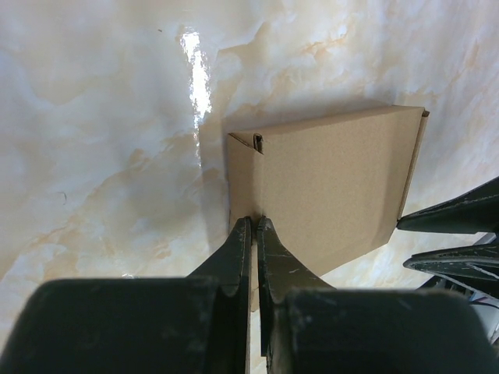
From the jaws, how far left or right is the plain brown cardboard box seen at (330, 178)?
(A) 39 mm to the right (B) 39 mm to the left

(A)

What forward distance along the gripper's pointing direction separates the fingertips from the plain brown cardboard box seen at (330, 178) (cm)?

2.6 cm

